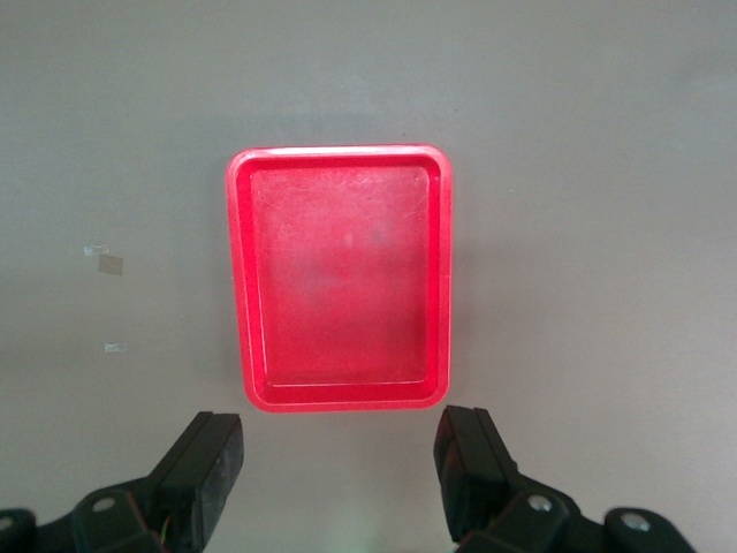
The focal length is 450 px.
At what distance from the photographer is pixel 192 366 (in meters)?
0.595

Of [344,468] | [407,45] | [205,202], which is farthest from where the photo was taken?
[344,468]

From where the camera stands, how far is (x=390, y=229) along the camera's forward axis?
0.558 metres

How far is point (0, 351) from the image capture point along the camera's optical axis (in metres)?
0.585

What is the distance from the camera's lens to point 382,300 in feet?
1.894

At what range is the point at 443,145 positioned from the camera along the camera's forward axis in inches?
21.14

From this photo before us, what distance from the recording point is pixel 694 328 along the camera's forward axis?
23.32 inches

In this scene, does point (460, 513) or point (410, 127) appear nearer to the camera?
point (460, 513)

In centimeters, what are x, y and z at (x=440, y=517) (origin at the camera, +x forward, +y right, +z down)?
(65.2, 10.2, 35.3)

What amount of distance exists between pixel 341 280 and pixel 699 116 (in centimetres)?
47.9

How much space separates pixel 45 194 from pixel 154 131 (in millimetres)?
160

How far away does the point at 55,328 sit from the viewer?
58.0cm

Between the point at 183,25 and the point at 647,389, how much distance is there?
75.1 cm

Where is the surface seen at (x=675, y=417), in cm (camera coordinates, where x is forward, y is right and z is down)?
(62.1, 42.8, 19.6)

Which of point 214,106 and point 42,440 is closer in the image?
point 214,106

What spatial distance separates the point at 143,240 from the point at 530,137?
0.494 meters

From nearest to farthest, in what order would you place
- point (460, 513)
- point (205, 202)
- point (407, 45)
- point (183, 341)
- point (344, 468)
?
1. point (460, 513)
2. point (407, 45)
3. point (205, 202)
4. point (183, 341)
5. point (344, 468)

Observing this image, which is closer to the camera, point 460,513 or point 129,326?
point 460,513

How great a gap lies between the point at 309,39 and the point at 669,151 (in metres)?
0.454

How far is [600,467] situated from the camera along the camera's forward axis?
25.11 inches

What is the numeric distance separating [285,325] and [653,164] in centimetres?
50.5

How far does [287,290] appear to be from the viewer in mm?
573

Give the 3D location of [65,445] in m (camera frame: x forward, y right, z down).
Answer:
(0.617, -0.429, 0.234)
